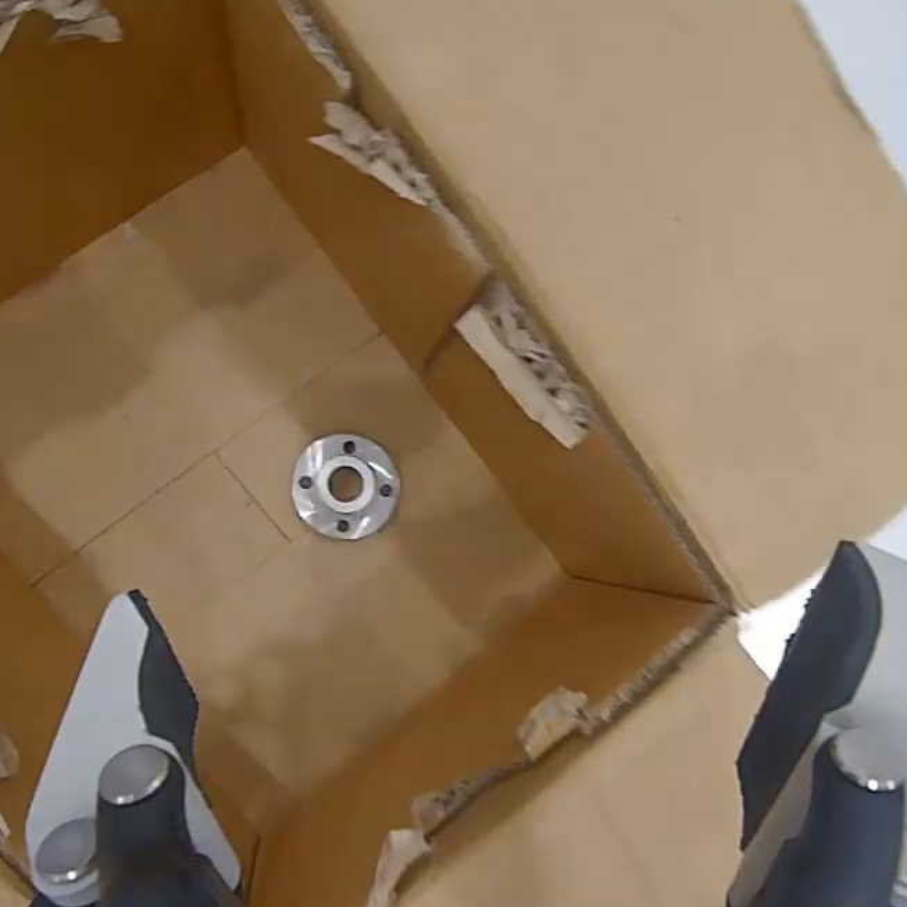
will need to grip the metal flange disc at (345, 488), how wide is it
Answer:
0.056 m
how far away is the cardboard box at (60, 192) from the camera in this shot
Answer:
0.272 m
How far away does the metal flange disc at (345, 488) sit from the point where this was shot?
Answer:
0.354 m
